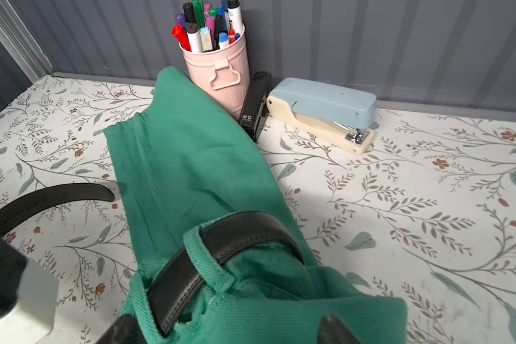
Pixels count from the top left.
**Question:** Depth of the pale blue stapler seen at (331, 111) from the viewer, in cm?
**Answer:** 34.7cm

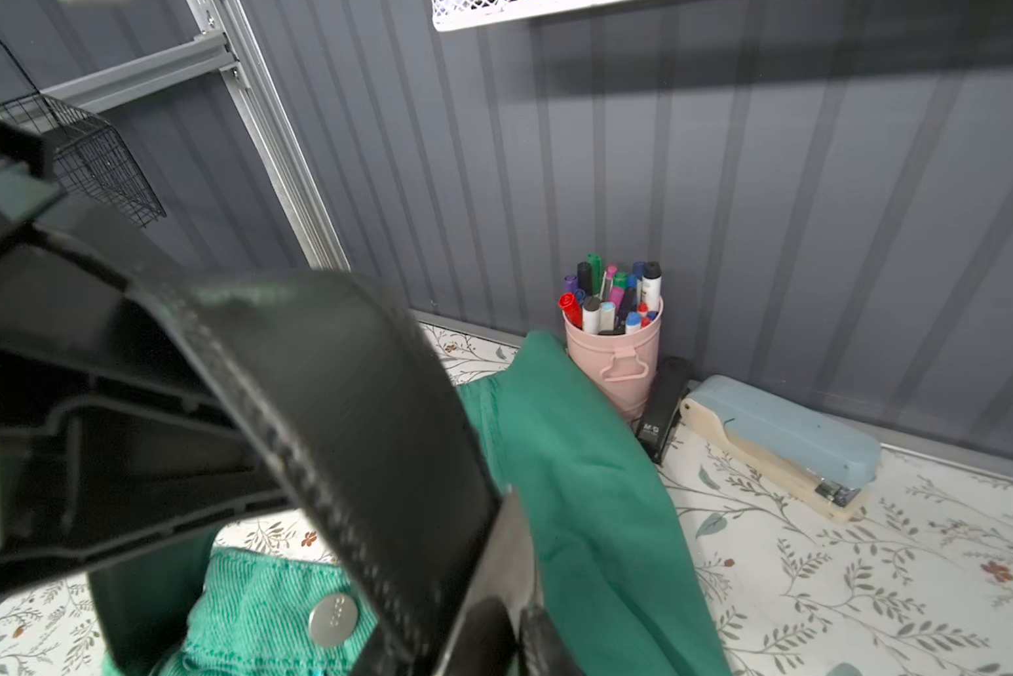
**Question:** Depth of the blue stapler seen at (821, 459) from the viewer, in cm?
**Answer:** 34.4cm

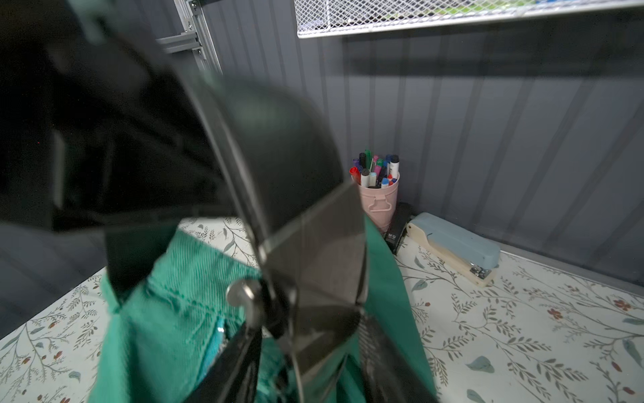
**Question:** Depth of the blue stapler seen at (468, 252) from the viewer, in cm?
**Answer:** 36.6cm

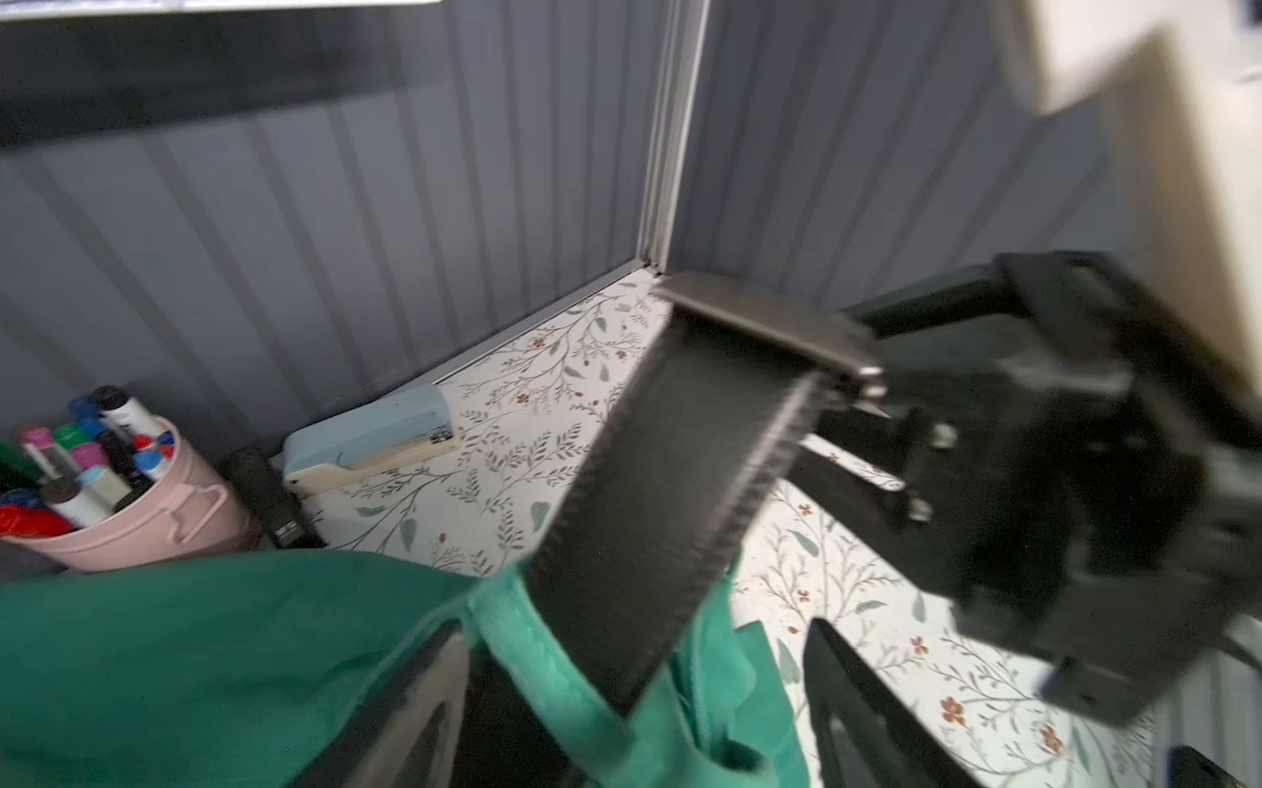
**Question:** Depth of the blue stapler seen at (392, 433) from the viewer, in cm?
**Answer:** 41.7cm

